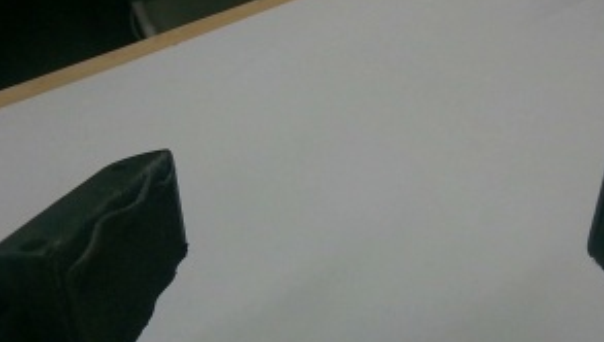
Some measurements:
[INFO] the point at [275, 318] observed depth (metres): 0.167
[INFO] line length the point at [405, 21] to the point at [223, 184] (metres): 0.221
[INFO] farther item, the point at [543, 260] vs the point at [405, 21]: point at [405, 21]
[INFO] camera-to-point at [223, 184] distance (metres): 0.237
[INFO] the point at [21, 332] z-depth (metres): 0.067
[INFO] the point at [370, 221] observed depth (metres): 0.197
